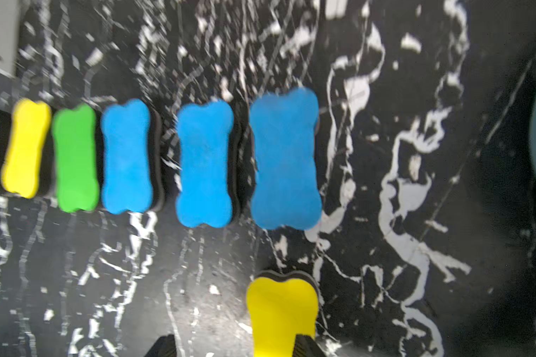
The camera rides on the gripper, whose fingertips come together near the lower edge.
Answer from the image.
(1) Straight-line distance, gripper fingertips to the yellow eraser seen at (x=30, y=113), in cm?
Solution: approx. 23 centimeters
